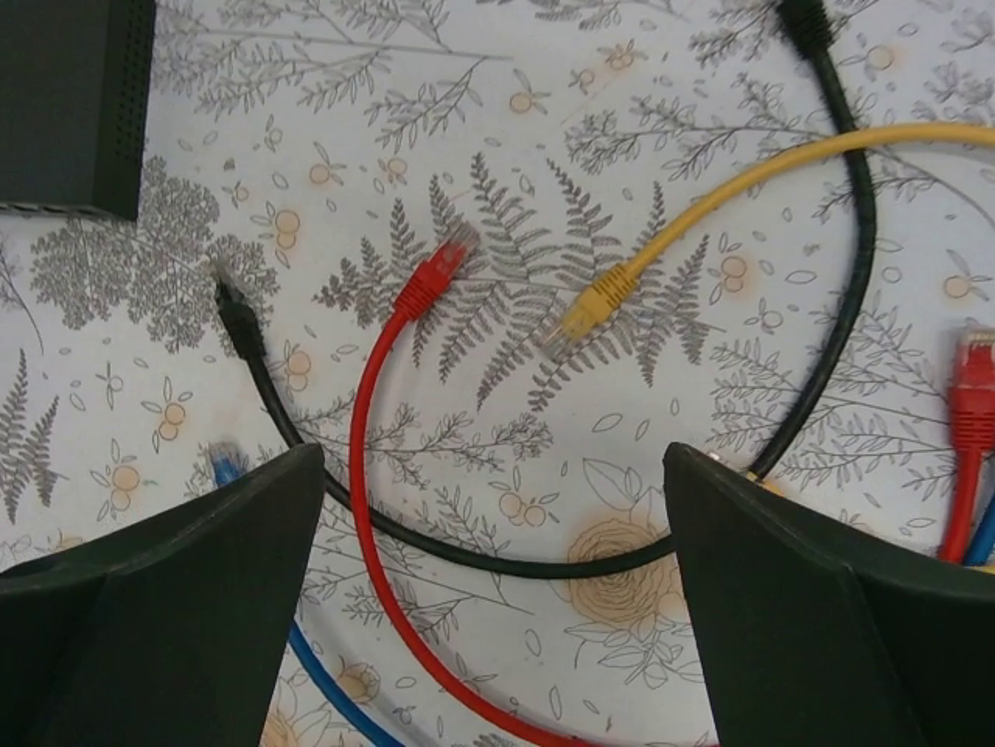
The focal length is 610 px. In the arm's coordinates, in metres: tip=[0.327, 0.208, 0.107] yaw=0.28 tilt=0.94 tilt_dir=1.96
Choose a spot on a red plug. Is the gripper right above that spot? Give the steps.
Red plug: pixel (429, 280)
Going straight down, the gripper lands at: (530, 442)
Gap right in the picture: about -0.036 m
Gap up in the picture: about 0.061 m
Picture right, in the arm's axes = (cos(yaw), sin(yaw)) = (cos(0.28), sin(0.28)) = (0.961, 0.276)
Picture up, in the arm's axes = (-sin(yaw), cos(yaw)) = (-0.276, 0.961)
Move = gap right * picture right + gap up * picture up = -0.036 * (0.961, 0.276) + 0.061 * (-0.276, 0.961) = (-0.051, 0.049) m
Goal = tip + move = (0.327, 0.208) + (-0.051, 0.049) = (0.276, 0.257) m
Length of the move = sqrt((-0.051)^2 + 0.049^2) = 0.071 m
Lined up (within 0.02 m)? 0.071 >= 0.02, so no
